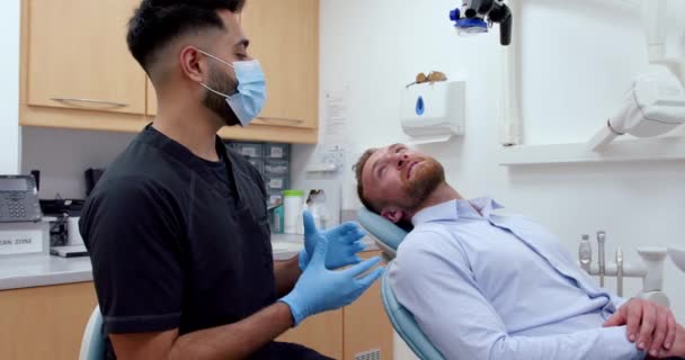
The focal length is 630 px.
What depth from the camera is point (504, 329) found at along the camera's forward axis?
1.24 meters

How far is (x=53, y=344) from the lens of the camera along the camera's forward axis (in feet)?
5.77

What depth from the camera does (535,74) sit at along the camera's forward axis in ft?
7.07

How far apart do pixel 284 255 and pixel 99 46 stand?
3.33 ft

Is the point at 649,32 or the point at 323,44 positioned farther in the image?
the point at 323,44

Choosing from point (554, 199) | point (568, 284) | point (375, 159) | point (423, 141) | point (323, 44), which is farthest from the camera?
point (323, 44)

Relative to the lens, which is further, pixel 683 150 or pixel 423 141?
pixel 423 141

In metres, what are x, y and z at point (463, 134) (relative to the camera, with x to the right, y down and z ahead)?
(0.46, -0.17, 2.41)

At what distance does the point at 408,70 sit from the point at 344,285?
4.97 ft

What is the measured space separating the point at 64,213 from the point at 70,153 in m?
0.31

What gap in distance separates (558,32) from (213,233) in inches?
57.5

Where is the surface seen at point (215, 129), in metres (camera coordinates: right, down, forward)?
(-0.27, -0.11, 1.34)

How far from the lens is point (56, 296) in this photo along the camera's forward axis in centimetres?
176

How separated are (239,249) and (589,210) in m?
1.25

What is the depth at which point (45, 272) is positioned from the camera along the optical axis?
5.70 ft

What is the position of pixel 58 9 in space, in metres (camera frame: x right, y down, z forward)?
(-0.99, -0.59, 2.18)

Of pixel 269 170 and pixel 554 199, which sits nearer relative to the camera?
pixel 554 199

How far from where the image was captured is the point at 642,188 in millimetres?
1881

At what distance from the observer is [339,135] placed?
9.58ft

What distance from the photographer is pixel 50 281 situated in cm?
173

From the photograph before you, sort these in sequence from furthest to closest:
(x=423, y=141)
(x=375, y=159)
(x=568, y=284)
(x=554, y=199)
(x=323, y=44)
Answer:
1. (x=323, y=44)
2. (x=423, y=141)
3. (x=554, y=199)
4. (x=375, y=159)
5. (x=568, y=284)

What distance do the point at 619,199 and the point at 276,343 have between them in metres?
1.19

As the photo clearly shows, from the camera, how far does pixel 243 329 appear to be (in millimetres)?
1128
